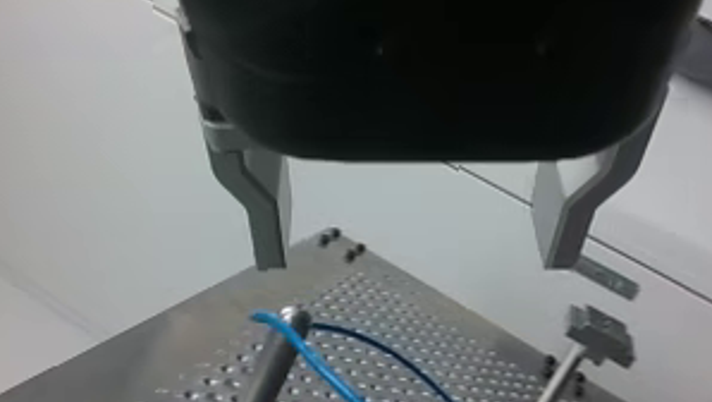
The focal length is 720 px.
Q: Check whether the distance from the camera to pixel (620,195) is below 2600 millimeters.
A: Yes.
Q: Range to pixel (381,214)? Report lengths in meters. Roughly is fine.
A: 1.20 meters.
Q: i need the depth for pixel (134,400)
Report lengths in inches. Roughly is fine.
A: 16 inches.
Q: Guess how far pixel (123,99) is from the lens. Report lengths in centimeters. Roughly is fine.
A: 136 centimeters.
